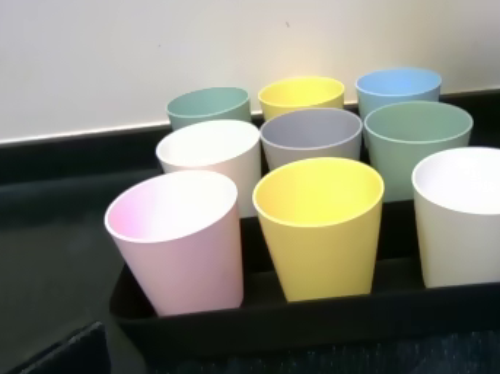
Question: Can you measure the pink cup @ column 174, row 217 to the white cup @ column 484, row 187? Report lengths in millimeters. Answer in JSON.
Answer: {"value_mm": 194}

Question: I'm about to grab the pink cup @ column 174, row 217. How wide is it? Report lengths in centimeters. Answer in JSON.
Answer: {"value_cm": 6.6}

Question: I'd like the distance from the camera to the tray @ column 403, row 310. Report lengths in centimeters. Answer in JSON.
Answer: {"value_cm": 26.7}

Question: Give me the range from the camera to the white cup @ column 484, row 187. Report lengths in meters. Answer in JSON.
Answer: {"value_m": 0.290}

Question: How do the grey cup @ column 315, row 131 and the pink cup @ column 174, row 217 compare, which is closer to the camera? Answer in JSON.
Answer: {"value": "pink cup"}

